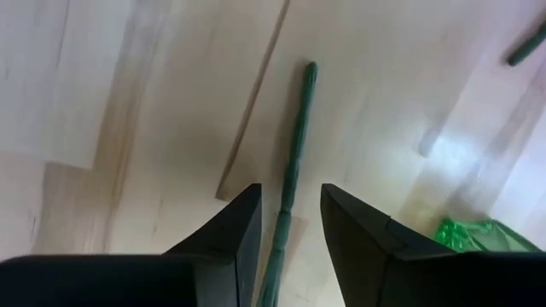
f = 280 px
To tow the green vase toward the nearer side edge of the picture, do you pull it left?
no

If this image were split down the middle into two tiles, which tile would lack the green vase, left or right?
left

